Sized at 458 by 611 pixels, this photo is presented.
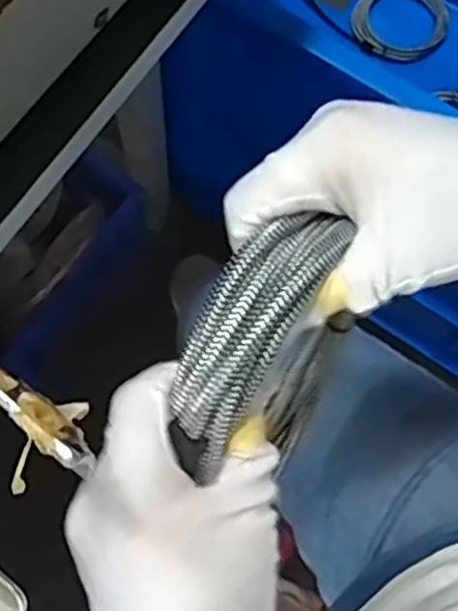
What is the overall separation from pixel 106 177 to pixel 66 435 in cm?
84.3

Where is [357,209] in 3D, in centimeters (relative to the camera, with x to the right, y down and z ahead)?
(4.4, -3.3, 24.8)

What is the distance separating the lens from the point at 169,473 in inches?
9.30

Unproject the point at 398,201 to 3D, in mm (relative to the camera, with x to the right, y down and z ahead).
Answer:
(55, -34, 239)

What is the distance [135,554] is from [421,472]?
315mm

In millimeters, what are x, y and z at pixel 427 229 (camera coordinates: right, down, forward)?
(65, -25, 241)

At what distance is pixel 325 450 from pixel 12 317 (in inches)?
23.23

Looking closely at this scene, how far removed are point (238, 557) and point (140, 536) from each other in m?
0.04

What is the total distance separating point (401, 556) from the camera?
1.465 feet

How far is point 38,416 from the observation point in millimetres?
156

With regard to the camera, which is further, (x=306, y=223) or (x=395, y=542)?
(x=395, y=542)

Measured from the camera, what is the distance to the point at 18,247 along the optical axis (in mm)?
953

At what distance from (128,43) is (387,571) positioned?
0.34 metres

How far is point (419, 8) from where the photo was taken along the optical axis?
1170mm

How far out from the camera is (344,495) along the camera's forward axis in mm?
522

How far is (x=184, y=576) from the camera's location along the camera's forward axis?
231 mm

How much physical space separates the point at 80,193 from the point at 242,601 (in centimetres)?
80.4

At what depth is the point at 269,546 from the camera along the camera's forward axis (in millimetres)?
250

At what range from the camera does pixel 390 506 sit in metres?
0.50
